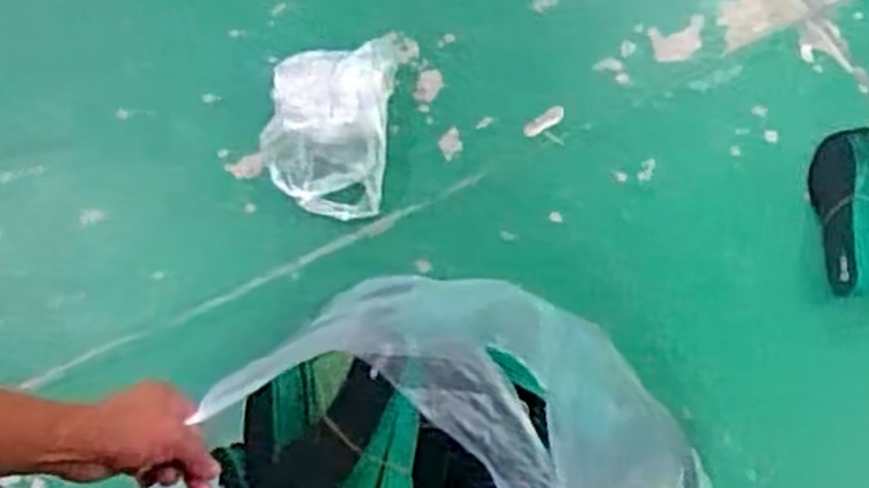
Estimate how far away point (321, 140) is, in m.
1.536
